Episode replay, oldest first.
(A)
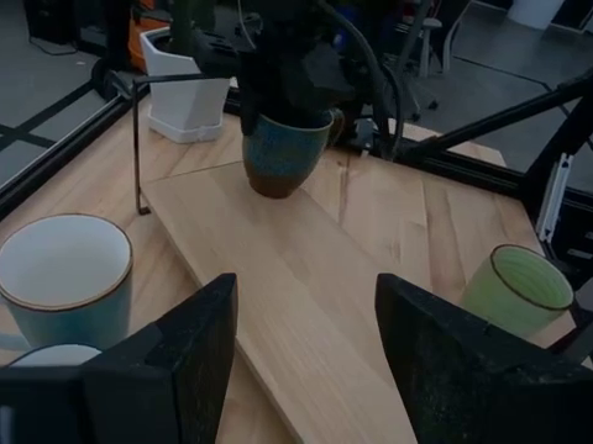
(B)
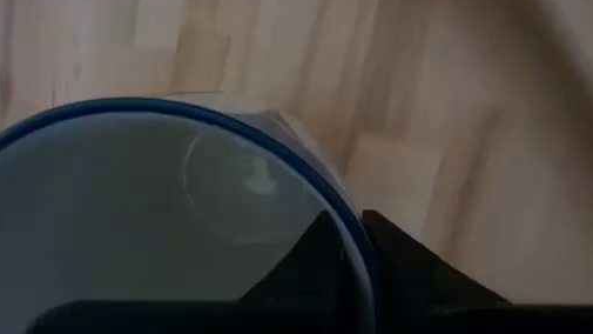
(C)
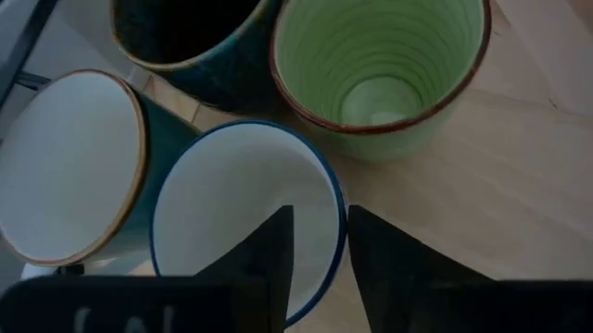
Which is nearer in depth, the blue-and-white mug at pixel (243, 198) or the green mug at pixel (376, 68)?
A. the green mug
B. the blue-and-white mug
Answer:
B. the blue-and-white mug
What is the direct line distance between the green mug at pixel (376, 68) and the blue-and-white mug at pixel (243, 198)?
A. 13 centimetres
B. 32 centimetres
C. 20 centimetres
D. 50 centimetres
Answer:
A. 13 centimetres
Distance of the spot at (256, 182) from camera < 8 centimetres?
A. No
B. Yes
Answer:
A. No
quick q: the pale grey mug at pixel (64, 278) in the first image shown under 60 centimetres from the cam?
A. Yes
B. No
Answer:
A. Yes
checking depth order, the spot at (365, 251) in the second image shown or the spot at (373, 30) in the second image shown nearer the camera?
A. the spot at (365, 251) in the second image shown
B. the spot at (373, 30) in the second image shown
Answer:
A. the spot at (365, 251) in the second image shown
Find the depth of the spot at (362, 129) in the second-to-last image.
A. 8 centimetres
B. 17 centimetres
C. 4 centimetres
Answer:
B. 17 centimetres
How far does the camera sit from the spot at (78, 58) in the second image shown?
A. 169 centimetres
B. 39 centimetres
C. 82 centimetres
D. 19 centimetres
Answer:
D. 19 centimetres
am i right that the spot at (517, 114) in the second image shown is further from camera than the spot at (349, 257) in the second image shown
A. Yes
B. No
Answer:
A. Yes
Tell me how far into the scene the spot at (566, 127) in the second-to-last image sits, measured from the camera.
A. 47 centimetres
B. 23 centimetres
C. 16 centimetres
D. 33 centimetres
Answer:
C. 16 centimetres
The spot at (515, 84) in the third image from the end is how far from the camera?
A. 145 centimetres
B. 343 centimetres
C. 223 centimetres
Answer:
B. 343 centimetres
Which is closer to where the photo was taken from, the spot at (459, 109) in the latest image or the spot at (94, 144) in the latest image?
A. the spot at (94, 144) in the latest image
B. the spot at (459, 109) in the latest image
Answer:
A. the spot at (94, 144) in the latest image
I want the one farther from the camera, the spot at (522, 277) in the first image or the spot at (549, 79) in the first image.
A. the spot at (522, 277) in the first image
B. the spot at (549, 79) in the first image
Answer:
B. the spot at (549, 79) in the first image
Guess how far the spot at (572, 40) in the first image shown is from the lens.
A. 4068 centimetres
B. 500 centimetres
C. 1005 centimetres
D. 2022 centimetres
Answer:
B. 500 centimetres
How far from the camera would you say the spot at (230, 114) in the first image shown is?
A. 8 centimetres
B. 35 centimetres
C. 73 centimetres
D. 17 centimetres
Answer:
C. 73 centimetres
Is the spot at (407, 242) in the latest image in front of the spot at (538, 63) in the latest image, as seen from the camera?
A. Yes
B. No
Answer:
A. Yes
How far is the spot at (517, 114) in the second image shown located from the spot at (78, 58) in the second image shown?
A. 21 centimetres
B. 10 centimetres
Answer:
A. 21 centimetres
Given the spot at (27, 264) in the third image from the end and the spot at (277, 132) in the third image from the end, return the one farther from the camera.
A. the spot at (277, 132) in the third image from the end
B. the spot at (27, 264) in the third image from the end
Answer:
A. the spot at (277, 132) in the third image from the end
